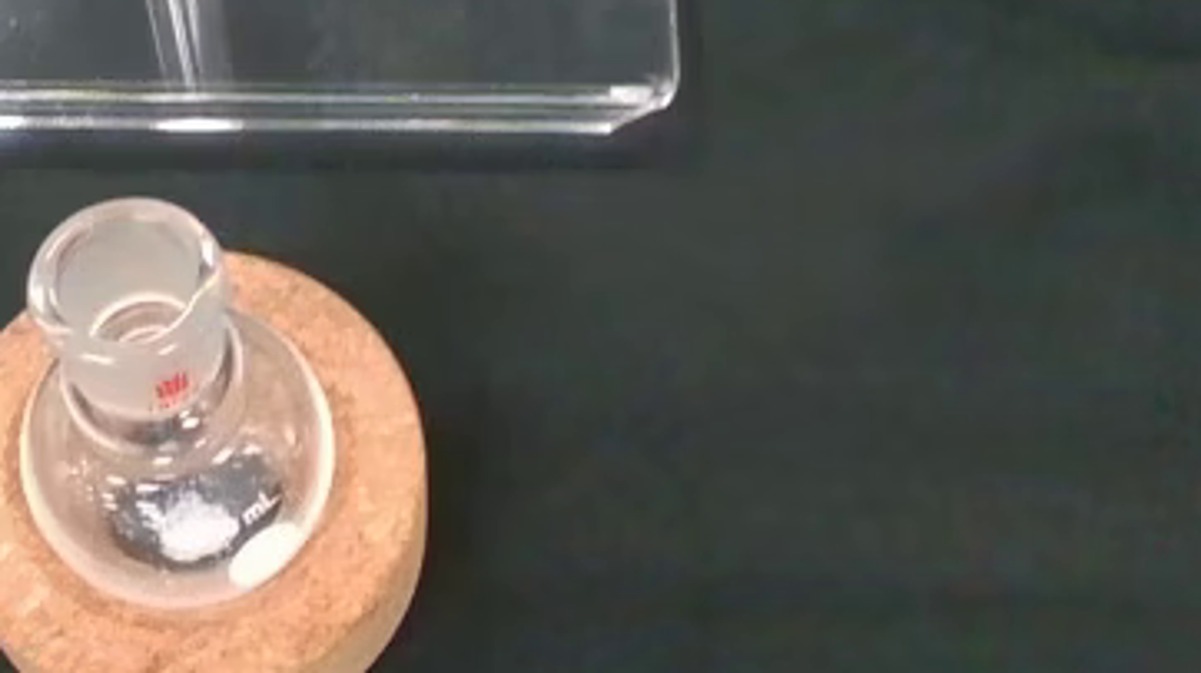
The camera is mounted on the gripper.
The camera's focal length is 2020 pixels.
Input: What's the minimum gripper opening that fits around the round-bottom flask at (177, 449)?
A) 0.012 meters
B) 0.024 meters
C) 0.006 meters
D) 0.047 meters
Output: D
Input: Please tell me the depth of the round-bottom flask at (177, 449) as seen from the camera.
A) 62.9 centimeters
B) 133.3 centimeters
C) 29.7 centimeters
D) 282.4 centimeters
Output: C
